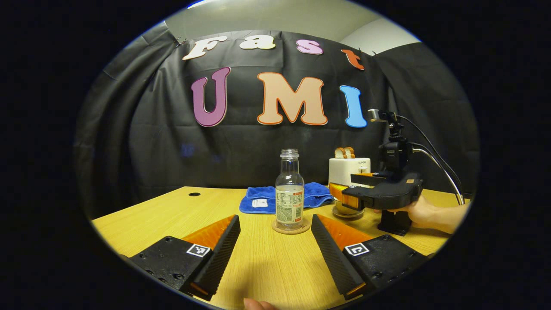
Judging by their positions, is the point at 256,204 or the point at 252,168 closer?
the point at 256,204

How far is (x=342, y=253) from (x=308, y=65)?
906mm

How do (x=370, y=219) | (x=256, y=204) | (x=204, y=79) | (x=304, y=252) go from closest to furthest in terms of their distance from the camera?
(x=304, y=252)
(x=370, y=219)
(x=256, y=204)
(x=204, y=79)

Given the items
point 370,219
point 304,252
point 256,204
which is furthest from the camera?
point 256,204

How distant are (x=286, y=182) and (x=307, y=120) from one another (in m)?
0.460

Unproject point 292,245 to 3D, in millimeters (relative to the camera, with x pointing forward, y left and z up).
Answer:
(228, -37, -204)

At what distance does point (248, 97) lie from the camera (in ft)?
1.947

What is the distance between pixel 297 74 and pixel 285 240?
0.813 m

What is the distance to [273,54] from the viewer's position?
60.5 centimetres

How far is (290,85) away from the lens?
0.610 meters

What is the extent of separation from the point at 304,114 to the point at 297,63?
38.5cm

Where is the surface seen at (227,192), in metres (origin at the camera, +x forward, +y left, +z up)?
(0.604, 0.224, -0.185)

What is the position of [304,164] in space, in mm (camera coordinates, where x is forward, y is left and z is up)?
(654, -144, -36)

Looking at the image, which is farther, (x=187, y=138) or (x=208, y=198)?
(x=187, y=138)

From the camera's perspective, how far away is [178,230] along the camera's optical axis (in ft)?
0.777

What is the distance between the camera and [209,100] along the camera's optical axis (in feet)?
1.817

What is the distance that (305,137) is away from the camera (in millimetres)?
640

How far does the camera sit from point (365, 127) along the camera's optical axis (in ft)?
2.242

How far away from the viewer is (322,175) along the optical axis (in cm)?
67.2

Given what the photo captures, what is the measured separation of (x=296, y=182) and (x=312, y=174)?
416mm

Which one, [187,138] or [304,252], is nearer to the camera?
[304,252]

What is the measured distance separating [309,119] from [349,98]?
1.084ft

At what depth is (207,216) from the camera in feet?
1.143
